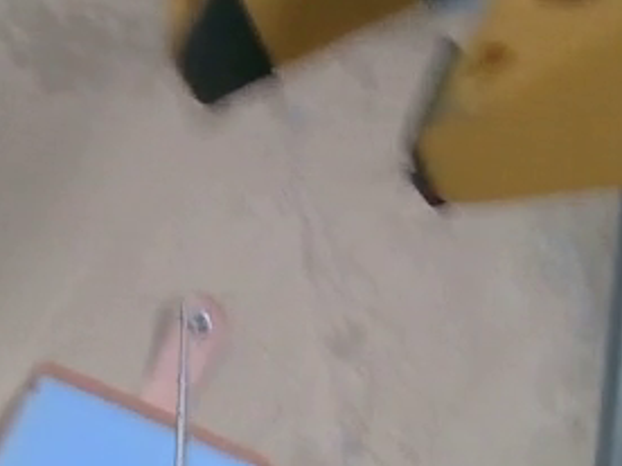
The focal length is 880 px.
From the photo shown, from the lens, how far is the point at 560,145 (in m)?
0.122

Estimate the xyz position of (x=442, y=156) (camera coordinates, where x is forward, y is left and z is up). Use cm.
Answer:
(12.3, -1.7, 1.0)

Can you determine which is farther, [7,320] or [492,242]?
[492,242]

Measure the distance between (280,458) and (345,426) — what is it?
36 mm

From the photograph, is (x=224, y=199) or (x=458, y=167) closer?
(x=458, y=167)

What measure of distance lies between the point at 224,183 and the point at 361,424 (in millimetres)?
151

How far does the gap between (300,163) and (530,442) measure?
0.620 ft

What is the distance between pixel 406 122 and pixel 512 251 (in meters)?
0.105

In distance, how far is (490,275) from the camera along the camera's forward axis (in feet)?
1.567

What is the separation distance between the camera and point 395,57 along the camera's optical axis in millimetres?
592

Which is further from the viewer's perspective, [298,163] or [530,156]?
[298,163]

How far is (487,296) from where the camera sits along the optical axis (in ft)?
1.531

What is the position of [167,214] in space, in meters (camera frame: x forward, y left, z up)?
(0.440, 0.072, 0.009)

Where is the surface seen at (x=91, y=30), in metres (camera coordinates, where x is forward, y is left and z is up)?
(0.523, 0.132, 0.121)

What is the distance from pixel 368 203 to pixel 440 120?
0.369 m

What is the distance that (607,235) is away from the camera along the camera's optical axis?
528 mm

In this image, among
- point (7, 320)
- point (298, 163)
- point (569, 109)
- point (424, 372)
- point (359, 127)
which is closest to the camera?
point (569, 109)

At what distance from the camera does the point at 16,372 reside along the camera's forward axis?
0.352m

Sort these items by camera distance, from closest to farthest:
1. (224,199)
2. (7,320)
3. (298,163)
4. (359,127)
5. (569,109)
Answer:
(569,109) → (7,320) → (224,199) → (298,163) → (359,127)

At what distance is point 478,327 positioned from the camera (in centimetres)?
45.0

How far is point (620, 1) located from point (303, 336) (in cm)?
31.3

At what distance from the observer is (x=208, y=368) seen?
1.259 feet

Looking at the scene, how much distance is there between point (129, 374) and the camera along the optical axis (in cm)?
36.8
